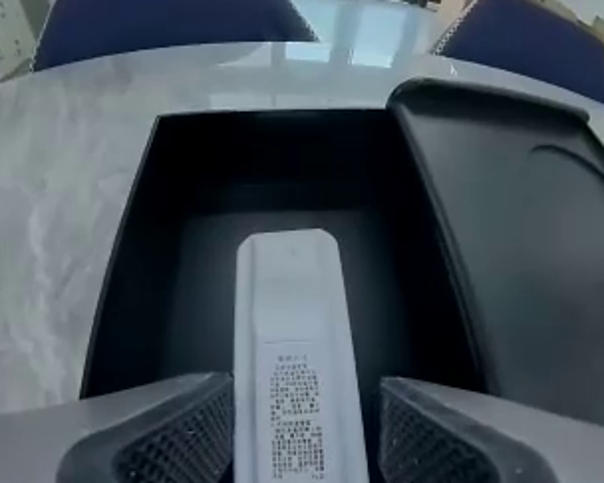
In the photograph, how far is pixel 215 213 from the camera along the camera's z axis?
170 mm

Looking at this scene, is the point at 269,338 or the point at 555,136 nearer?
the point at 269,338

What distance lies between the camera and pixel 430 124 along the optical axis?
13.2 cm

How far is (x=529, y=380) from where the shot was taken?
77 mm

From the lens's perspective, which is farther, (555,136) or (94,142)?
(94,142)

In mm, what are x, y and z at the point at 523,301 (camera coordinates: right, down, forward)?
(77, 21, 90)

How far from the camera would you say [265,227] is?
0.551 feet

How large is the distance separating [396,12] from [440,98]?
3640 millimetres

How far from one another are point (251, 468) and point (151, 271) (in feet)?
0.306

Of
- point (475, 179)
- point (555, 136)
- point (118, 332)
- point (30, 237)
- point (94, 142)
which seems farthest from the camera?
point (94, 142)

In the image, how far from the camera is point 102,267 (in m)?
0.158

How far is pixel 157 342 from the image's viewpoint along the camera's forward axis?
129 mm

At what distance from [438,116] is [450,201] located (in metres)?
0.055

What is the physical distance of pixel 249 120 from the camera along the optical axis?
0.147 meters

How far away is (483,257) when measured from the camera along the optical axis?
0.097 m

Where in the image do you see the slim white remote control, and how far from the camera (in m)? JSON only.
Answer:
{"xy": [299, 388], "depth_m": 0.103}

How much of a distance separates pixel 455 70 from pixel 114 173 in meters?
0.392

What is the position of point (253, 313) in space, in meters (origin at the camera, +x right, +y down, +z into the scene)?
(-0.019, 0.029, 0.117)
